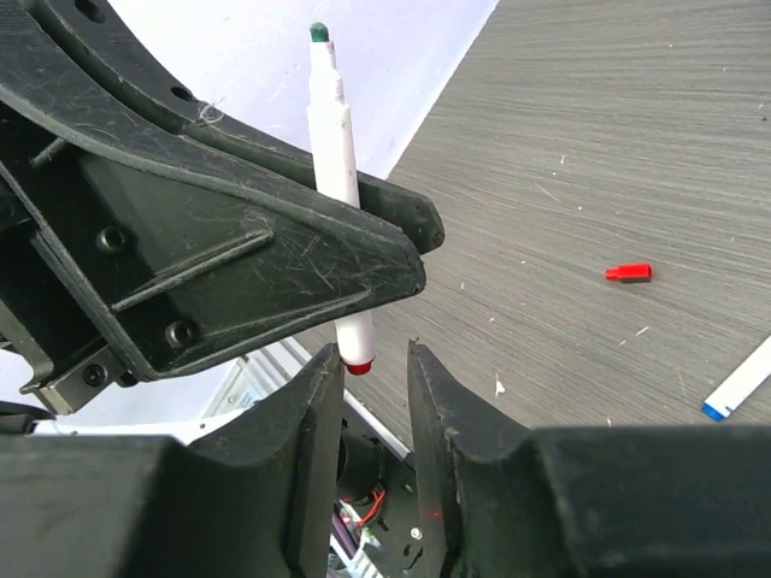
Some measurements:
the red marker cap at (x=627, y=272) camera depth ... 38.6 cm
